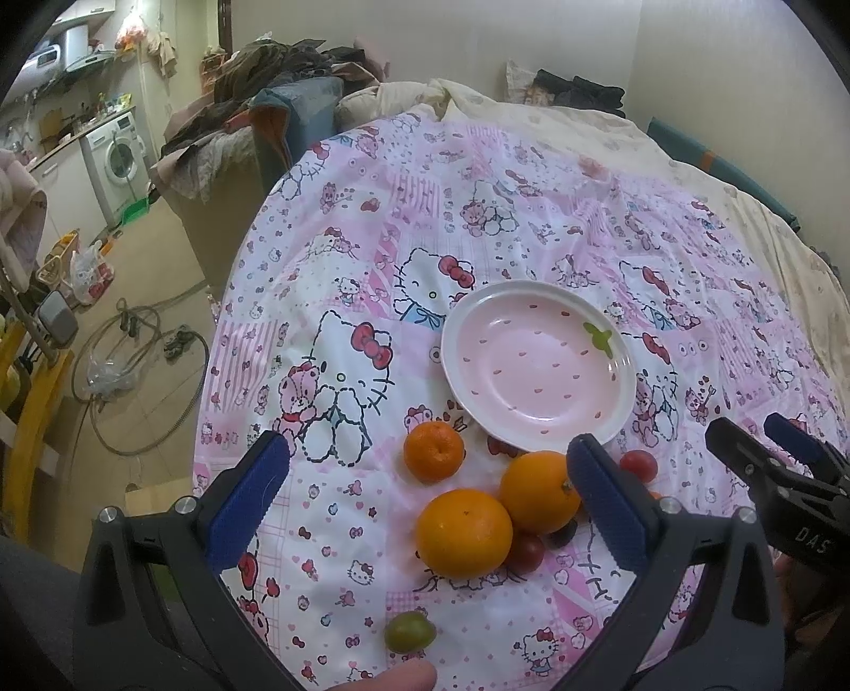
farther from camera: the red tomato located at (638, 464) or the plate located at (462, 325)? That's the plate.
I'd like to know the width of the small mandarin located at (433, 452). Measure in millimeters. roughly 45 mm
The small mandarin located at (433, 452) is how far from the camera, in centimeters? It's 21.9 cm away.
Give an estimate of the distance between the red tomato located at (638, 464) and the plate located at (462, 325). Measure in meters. About 0.212 m.
